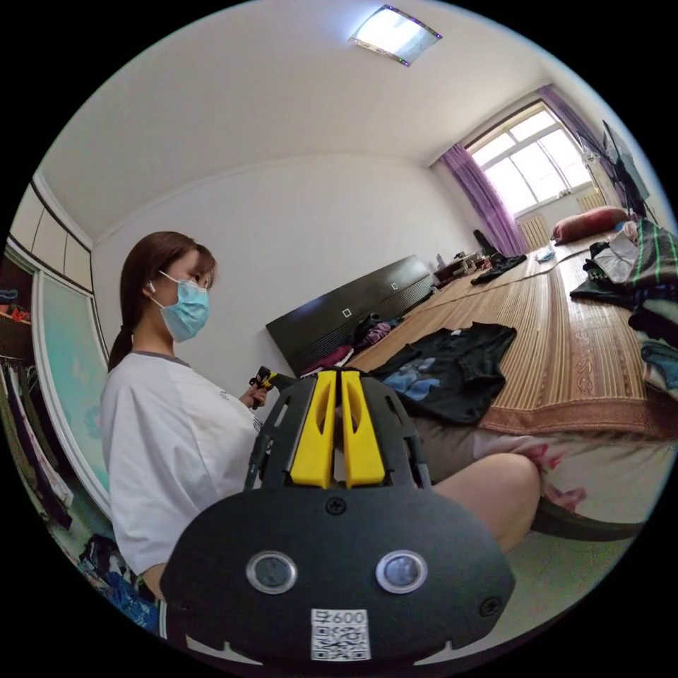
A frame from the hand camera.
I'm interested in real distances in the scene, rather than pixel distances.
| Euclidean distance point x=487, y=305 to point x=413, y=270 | 8.9 ft |
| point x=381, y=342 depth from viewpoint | 7.5 ft |
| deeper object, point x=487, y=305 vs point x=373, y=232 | point x=373, y=232 |
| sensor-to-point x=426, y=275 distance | 12.5 ft |
